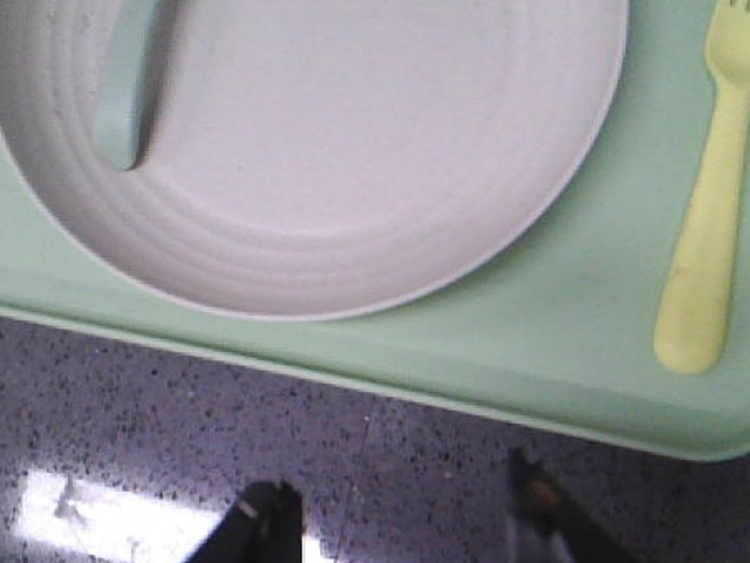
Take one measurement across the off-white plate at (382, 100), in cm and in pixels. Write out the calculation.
Actual size ≈ 20.4 cm
Edges: (0, 126), (599, 126)
Size in the image = 599 − 0 = 599 px
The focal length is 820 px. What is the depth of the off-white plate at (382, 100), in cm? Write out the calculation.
Depth = focal length × actual size / size in the image = 820 × 20.4 / 599 = 27.9 cm
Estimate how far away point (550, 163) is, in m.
0.28
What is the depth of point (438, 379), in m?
0.29
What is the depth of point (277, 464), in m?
0.29
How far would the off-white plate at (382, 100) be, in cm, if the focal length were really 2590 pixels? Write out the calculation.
Depth = focal length × actual size / size in the image = 2590 × 20.4 / 599 = 88.2 cm
